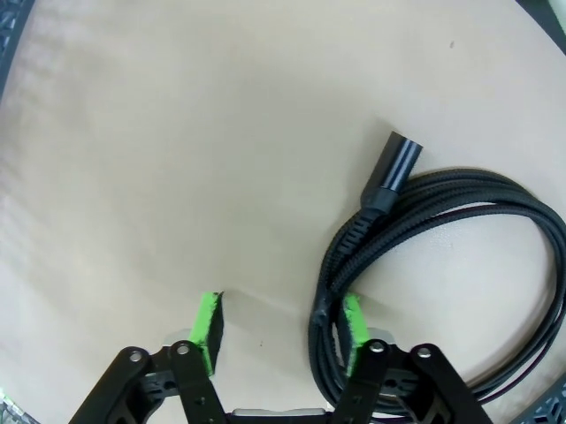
Work out how far the short cylindrical plug at <395, 163> is from the camera's viewpoint.
I'd estimate 12 centimeters.
how far is the short cylindrical plug at <395, 163> from the point at <68, 85> in real life
Roughly 17 centimeters.
How much deeper does the tabletop at <177, 158> sit in the image than the point at <193, 406>?
The tabletop at <177, 158> sits 7 centimeters further back.
